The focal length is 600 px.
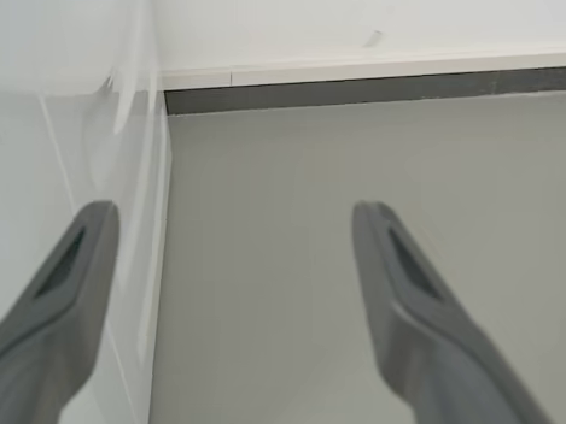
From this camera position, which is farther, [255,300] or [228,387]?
[255,300]

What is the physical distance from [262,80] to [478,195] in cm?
34.7

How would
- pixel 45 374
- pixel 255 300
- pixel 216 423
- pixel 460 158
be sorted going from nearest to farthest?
pixel 45 374 < pixel 216 423 < pixel 255 300 < pixel 460 158

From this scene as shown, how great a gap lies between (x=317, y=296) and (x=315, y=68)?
0.371 metres

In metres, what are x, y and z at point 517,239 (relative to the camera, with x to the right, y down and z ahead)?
(0.272, 0.030, 0.731)

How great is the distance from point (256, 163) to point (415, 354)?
75.5cm

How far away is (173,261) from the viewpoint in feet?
2.305

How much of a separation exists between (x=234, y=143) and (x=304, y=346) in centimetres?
36.0

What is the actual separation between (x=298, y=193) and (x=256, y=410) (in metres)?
0.309

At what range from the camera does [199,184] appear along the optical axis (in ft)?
2.648

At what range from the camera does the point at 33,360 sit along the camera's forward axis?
7.6 centimetres

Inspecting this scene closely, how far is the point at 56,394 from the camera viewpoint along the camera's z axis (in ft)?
0.262

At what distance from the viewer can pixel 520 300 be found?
667 mm

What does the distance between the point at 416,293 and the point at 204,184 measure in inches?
28.60

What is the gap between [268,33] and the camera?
853mm

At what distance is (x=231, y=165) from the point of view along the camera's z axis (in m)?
0.834

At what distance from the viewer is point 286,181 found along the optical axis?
31.80 inches

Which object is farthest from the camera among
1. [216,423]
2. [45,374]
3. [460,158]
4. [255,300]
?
[460,158]

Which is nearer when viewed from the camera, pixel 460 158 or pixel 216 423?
pixel 216 423

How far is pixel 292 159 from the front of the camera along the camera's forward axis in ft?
2.769

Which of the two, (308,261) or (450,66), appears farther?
(450,66)

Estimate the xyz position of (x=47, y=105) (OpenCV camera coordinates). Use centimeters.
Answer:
(-11.6, -5.3, 28.3)

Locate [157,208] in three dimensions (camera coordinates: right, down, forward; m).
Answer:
(-0.144, -0.005, 0.669)
